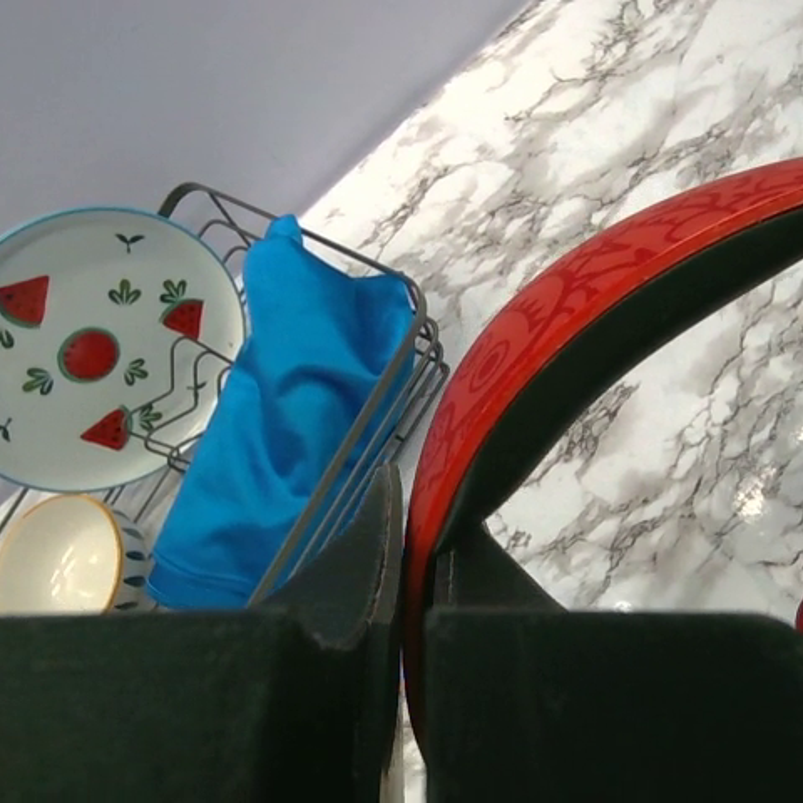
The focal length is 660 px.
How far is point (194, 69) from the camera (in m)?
0.455
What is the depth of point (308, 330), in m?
0.382
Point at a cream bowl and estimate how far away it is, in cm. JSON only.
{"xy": [72, 556], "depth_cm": 48.8}
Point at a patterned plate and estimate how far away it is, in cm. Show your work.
Location: (66, 325)
Opposite edges: (21, 483), (140, 212)
Apparent span = sqrt((140 - 21)^2 + (483 - 212)^2) = 296 px
Actual span: about 19.8 cm
Distance from the camera = focal length * actual span / apparent span = 660 * 19.8 / 296 = 44.1 cm
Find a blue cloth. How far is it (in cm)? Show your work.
Location: (330, 327)
Opposite edges: (151, 594), (340, 271)
Apparent span = sqrt((340 - 151)^2 + (594 - 271)^2) = 374 px
Actual span: about 23.9 cm
Distance from the camera = focal length * actual span / apparent span = 660 * 23.9 / 374 = 42.2 cm
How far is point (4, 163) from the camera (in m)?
0.421
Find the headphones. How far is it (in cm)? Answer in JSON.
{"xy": [668, 266], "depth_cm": 9.0}
